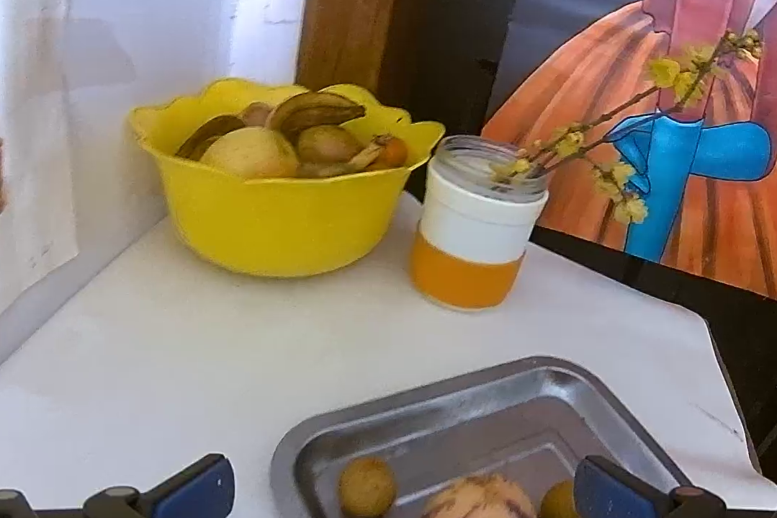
### If a vertical line swept across the image from left to right, which would it hit last: the jar or the banana? Format: JSON
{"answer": "the jar"}

### With scissors working down from the picture's top, which of the jar or the banana do they reach first? Format: JSON
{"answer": "the banana"}

### If this photo were flipped vertically, top to bottom, would the banana be on the right or left side of the jar? Format: JSON
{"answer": "left"}

